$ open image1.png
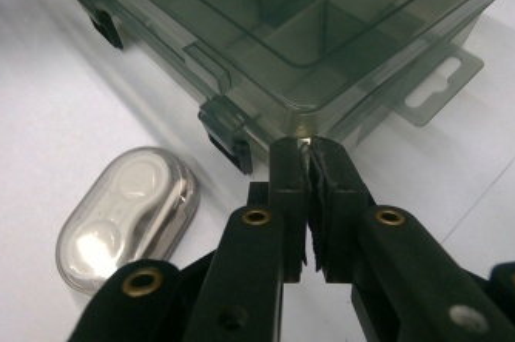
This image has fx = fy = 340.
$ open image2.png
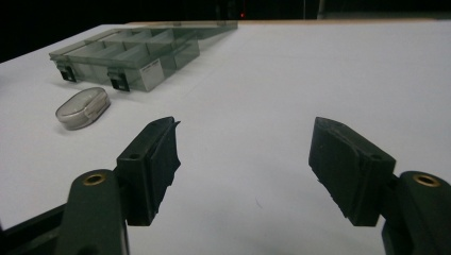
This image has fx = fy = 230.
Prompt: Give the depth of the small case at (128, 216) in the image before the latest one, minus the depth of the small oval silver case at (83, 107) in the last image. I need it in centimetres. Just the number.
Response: -11.4

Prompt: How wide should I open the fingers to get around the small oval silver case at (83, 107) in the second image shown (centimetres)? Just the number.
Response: 5.8

